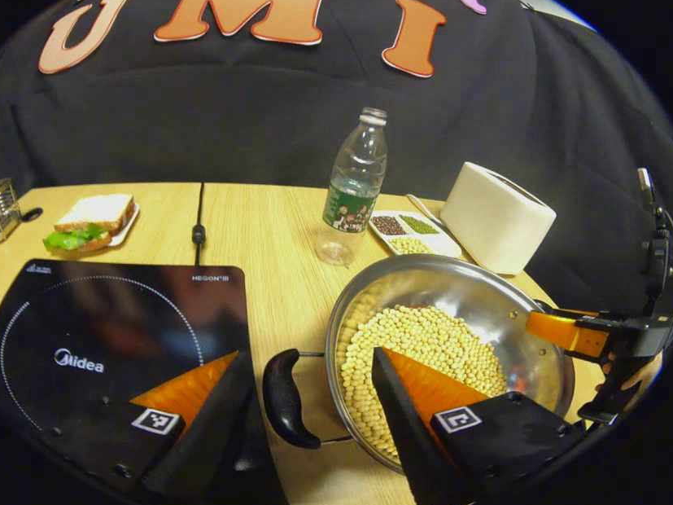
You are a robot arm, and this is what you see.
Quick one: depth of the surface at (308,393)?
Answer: 20.2 cm
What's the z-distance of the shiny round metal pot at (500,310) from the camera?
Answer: 28.3 cm
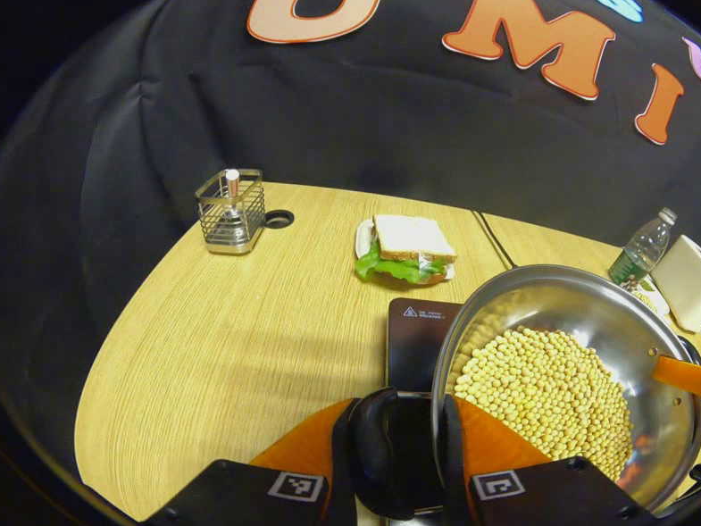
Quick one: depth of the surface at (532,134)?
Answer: 42.3 cm
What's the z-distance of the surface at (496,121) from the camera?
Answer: 42.3 cm
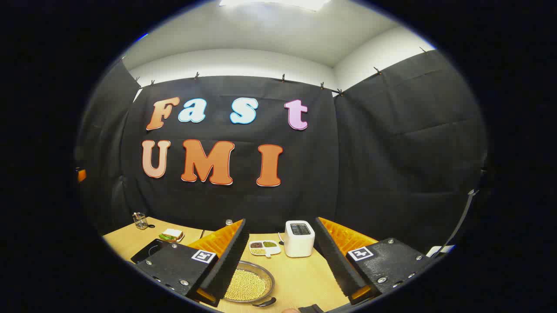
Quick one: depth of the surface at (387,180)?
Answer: 60.3 cm
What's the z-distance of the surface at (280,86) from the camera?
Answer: 95.2 cm
